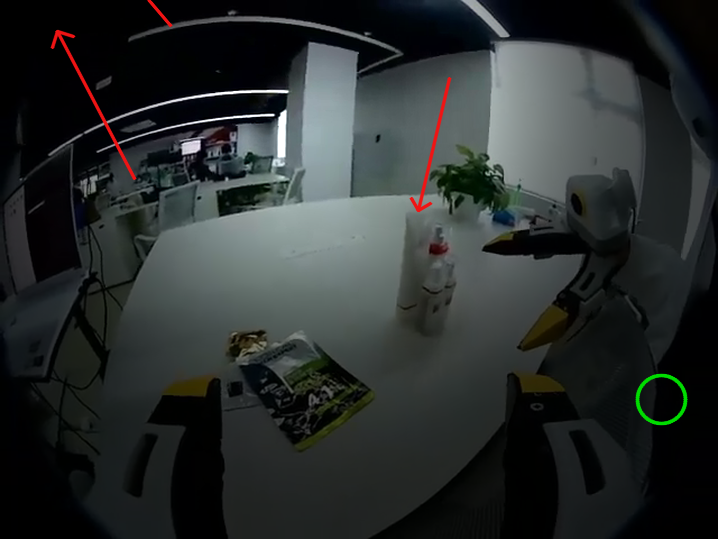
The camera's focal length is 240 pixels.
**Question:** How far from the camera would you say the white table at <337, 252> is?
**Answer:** 0.64m

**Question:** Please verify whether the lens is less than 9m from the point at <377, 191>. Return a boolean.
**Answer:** True

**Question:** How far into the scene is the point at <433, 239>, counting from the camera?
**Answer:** 0.36m

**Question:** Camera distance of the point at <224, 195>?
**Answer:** 2.94m

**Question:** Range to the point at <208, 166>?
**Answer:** 3.05m

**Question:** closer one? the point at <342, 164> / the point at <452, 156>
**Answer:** The point at <452, 156>

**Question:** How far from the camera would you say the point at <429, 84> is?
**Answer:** 2.37m

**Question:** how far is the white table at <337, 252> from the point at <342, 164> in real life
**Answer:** 2.76m

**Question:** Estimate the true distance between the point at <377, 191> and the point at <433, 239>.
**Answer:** 3.42m

